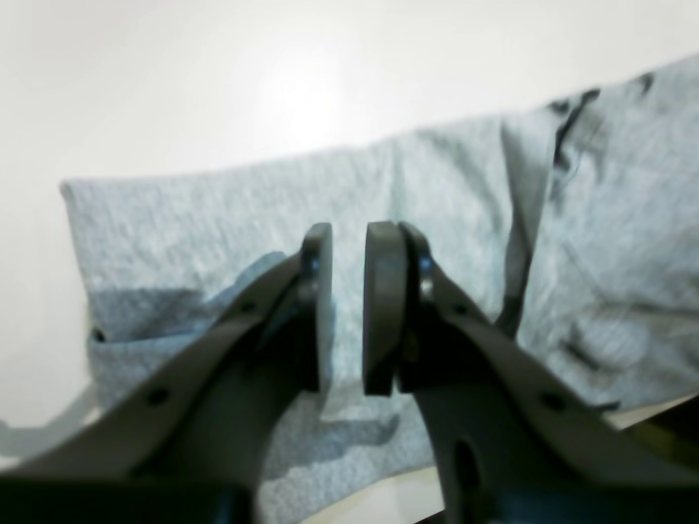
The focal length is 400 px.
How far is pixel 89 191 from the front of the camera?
19.0 centimetres

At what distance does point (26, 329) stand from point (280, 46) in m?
0.183

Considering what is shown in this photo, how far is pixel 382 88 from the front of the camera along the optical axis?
0.190 m

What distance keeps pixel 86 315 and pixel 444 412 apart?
0.186m

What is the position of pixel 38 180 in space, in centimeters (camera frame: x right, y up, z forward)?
(-14.5, 3.8, 19.0)

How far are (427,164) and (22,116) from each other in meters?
0.191

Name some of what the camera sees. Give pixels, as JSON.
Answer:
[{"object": "T-shirt", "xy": [657, 219]}]

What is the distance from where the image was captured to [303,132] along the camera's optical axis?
19.1 cm

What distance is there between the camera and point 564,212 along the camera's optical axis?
8.12 inches

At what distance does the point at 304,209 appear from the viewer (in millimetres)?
196

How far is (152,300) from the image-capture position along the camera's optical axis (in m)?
0.187

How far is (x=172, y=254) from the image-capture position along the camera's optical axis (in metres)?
0.189

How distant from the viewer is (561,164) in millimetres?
206

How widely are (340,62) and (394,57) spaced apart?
0.084ft

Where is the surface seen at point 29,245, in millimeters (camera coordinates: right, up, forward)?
(-152, 8, 193)
